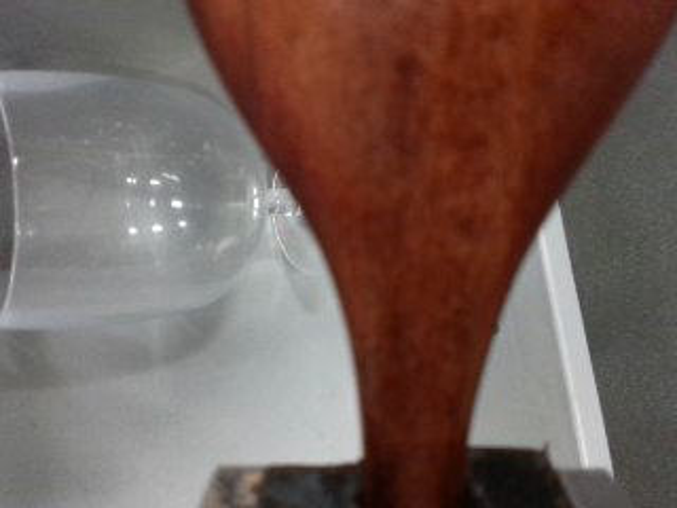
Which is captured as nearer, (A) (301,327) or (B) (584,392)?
(B) (584,392)

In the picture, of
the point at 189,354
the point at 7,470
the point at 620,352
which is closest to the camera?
the point at 7,470

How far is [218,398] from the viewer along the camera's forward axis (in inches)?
10.72

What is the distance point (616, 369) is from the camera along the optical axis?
1.308ft

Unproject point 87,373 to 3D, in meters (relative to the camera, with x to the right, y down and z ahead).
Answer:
(-0.098, 0.045, 0.245)

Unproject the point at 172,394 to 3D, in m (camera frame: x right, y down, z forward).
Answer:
(-0.071, 0.057, 0.262)

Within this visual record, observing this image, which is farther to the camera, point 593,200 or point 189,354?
point 593,200

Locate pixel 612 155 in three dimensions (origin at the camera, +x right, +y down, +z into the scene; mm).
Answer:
(164, -61, 406)

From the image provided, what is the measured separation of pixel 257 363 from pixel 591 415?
13.8cm

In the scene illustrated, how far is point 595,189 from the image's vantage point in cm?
41.4

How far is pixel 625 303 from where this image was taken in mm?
396

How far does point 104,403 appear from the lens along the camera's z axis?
0.810 ft

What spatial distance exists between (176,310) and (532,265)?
145mm

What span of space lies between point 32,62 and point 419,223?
224mm

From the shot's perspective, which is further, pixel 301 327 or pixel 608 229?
pixel 608 229

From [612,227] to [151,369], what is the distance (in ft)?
0.95

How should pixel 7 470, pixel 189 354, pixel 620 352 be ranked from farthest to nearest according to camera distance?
pixel 620 352 > pixel 189 354 > pixel 7 470

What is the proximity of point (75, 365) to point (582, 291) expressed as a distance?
308 millimetres

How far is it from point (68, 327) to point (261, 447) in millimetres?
94

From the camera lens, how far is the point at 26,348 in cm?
23.5

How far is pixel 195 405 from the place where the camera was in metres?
0.27

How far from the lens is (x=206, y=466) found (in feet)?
0.87

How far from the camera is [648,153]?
386 mm
